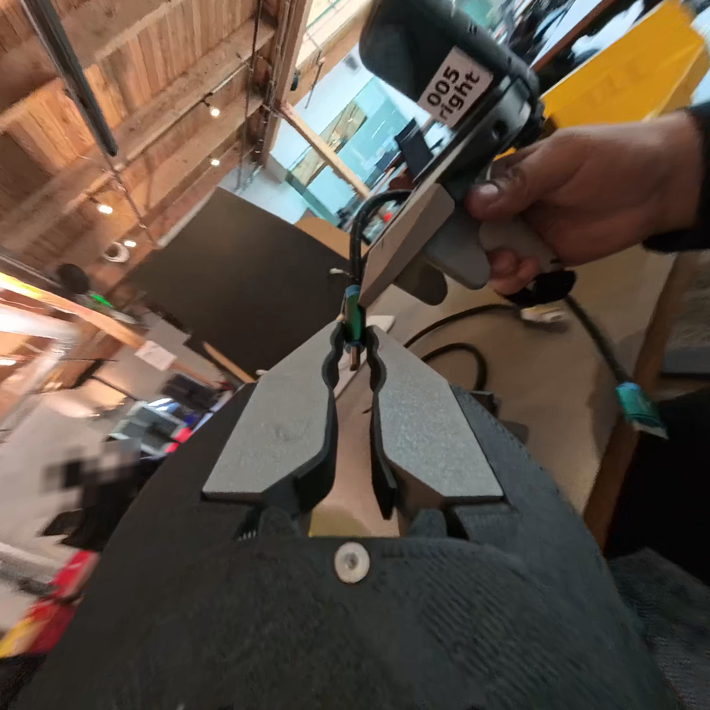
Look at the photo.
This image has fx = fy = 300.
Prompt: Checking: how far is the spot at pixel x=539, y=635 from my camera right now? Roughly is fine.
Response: ~4 centimeters

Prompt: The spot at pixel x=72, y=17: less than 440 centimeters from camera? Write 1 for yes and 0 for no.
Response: 1

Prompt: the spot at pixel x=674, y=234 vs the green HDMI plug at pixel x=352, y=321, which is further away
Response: the spot at pixel x=674, y=234

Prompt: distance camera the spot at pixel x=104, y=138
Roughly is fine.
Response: ~282 centimeters

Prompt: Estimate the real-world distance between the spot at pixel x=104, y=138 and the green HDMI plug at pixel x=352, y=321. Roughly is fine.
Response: ~412 centimeters

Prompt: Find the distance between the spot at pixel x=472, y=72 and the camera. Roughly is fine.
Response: ~18 centimeters

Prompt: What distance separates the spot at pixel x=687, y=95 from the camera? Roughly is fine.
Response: ~30 centimeters

